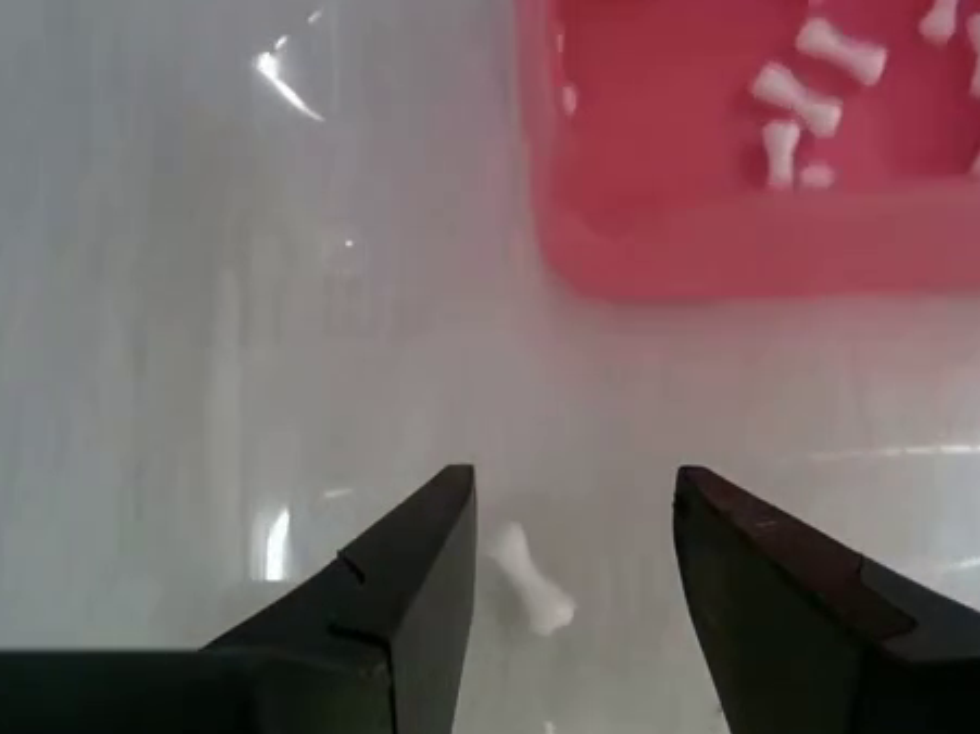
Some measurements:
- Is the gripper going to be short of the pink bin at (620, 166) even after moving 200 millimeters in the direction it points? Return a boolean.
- False
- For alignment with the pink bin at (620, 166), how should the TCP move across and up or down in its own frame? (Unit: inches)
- Right 0.5 inches and up 1.8 inches
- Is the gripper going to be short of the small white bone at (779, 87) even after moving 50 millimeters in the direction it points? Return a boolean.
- True
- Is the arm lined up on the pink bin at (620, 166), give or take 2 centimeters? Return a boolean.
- False
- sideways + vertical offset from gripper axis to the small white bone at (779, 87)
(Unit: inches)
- Right 2.2 inches and up 2.5 inches
